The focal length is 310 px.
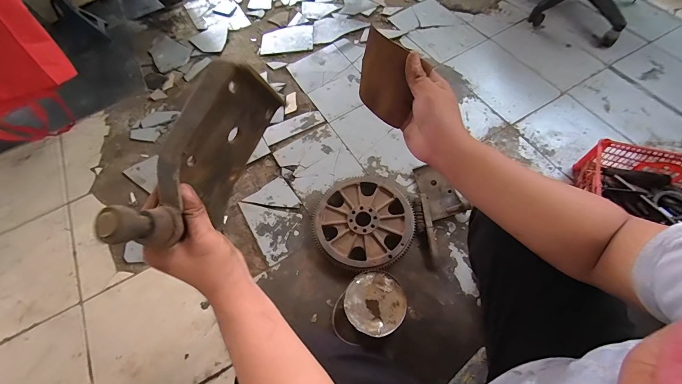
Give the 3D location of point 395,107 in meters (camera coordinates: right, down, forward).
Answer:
(0.076, -0.118, 0.427)

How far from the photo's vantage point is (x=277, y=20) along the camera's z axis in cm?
142.6

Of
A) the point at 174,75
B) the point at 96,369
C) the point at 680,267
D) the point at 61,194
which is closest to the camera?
the point at 680,267

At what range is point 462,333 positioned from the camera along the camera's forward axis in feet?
2.677

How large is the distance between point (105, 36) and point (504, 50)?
1694mm

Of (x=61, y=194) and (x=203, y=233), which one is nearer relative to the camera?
(x=203, y=233)

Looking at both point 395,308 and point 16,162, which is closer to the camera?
point 395,308

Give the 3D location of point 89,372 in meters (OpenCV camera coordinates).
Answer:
(-0.694, 0.499, 0.849)

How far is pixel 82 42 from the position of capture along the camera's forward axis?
53.42 inches

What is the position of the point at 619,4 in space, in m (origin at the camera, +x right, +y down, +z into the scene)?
(0.924, -0.622, 1.020)

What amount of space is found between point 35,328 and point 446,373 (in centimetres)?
117.5

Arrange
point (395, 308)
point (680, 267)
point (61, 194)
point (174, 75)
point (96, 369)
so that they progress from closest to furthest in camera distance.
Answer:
point (680, 267) < point (395, 308) < point (96, 369) < point (61, 194) < point (174, 75)

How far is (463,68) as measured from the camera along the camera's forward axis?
1.162 metres

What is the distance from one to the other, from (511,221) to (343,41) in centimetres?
118.6

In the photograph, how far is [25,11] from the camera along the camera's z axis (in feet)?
2.825

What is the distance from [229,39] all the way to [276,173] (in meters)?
0.738

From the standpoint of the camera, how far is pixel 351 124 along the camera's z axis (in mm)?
1162

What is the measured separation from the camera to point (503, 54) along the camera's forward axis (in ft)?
3.701

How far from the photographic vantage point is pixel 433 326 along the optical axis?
2.726 ft

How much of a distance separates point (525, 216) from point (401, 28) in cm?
121.5

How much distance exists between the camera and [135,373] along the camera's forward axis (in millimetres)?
858

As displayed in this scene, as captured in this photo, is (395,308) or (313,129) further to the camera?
(313,129)

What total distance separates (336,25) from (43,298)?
145.9 centimetres
